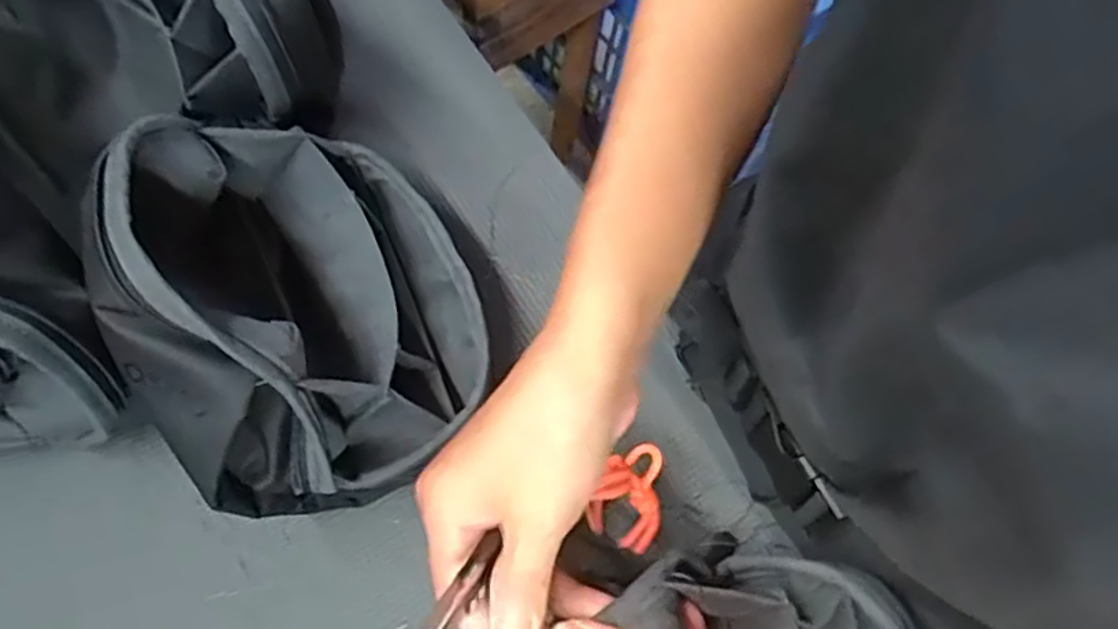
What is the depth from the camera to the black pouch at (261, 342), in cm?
33.7
